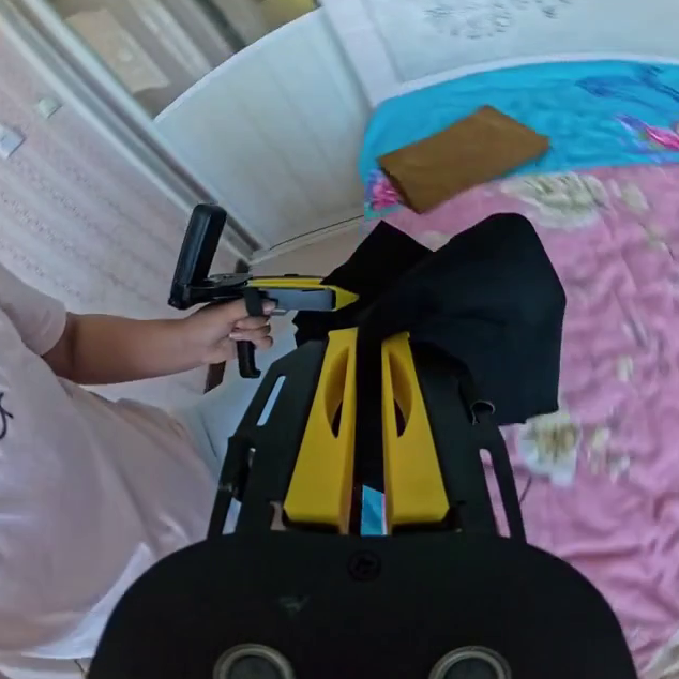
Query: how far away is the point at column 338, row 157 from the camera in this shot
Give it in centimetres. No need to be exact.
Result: 113 cm
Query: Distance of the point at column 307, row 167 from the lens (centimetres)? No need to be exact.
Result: 119 cm
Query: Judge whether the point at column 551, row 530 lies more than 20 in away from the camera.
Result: no
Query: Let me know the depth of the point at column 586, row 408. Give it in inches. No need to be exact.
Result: 11 in
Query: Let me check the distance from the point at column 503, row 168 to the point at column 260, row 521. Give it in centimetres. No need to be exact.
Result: 64 cm
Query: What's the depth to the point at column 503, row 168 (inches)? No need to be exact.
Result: 18 in
